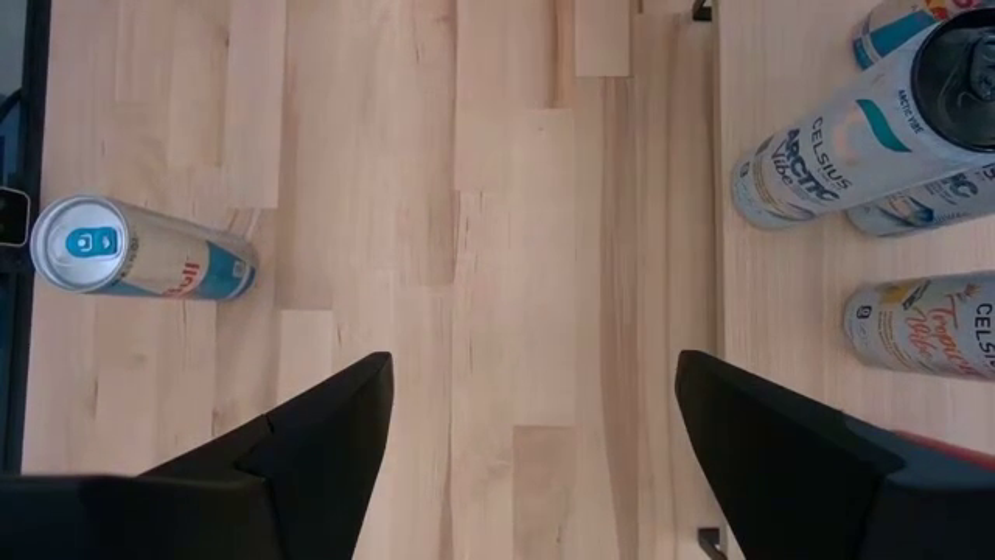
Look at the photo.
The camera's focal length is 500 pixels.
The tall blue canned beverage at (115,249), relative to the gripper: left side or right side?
left

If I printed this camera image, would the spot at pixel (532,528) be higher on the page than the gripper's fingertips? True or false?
False.

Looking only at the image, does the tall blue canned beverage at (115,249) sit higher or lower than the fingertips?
Higher.

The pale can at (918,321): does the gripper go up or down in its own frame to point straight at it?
down

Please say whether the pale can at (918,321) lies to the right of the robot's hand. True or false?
True.

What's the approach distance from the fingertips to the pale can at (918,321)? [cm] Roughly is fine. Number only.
15

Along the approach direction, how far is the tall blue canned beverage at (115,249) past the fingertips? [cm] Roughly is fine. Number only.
15

